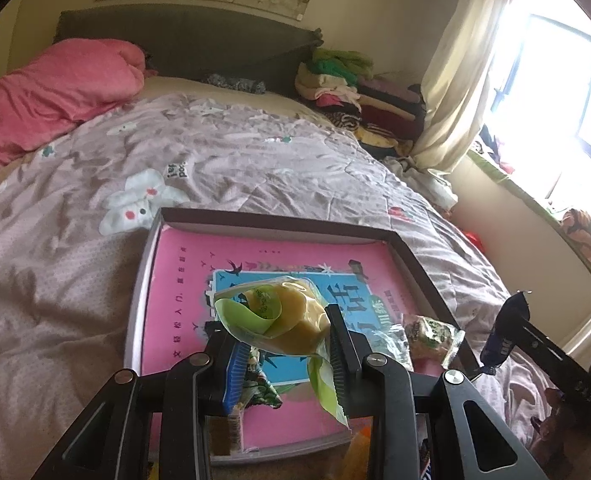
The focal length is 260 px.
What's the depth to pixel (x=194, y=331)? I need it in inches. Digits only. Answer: 7.2
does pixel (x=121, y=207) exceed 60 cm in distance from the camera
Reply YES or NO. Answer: NO
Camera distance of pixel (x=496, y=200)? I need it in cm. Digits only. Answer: 132.3
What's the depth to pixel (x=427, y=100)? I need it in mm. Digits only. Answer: 1546
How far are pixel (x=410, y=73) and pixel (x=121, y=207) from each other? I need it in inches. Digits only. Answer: 94.9
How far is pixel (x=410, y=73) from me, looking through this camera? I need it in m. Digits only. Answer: 1.764
